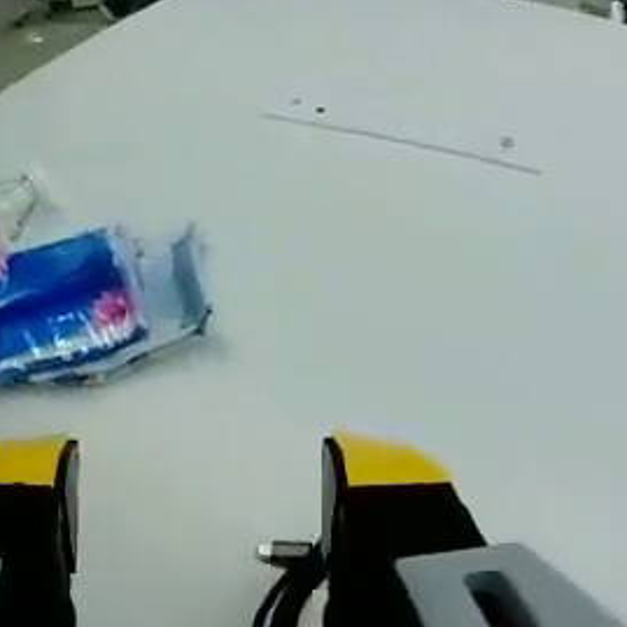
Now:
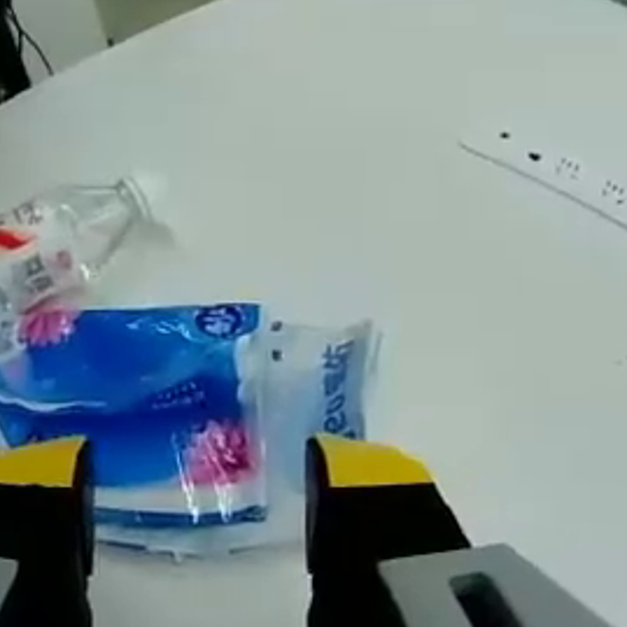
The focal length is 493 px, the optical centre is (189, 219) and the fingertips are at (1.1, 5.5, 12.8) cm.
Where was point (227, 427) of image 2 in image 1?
[114, 295]
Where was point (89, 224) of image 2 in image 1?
[6, 207]
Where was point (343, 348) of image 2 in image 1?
[181, 241]
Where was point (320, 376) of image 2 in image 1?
[170, 257]
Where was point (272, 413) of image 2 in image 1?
[142, 284]
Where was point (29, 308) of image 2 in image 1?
out of view
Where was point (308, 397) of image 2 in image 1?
[165, 270]
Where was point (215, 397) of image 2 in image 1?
[103, 270]
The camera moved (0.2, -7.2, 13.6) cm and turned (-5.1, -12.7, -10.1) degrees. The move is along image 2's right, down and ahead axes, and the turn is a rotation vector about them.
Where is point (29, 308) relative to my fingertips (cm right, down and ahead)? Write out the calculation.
Match in image 1: out of view, so can't triangulate
Estimated depth ~ 28.0 cm
Right of the camera ~ -9.6 cm
Down from the camera ~ 5.3 cm
From the fingertips = (right, down, depth) - fingertips = (-9.6, 5.3, 28.0) - (1.1, 5.5, 12.8) = (-10.7, -0.2, 15.2) cm
Would closing now pinch that exact spot? no
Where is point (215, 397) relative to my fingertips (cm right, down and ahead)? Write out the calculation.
Match in image 1: (103, 270)
Lens distortion: small
Corrected for the turn = (103, 270) rotated by (5.1, 12.7, 10.1) degrees = (209, 220)
Parallax in y = 220 - 397 = -177 px
Pixels from centre = 220 - 219 = 1 px
Depth = (focal length * move down - pixels from centre * move ahead) / parallax = (493 * (-7.2) - 1 * 13.6) / (-177) = (-3549.6 - 13.6) / (-177) = -3563.2 / (-177) = 20.1 cm
Right of the camera ~ 1.1 cm
Down from the camera ~ 7.6 cm
From the fingertips = (right, down, depth) - fingertips = (1.1, 7.6, 20.1) - (1.1, 5.5, 12.8) = (0.0, 2.1, 7.3) cm
Would closing now pinch that exact spot? no
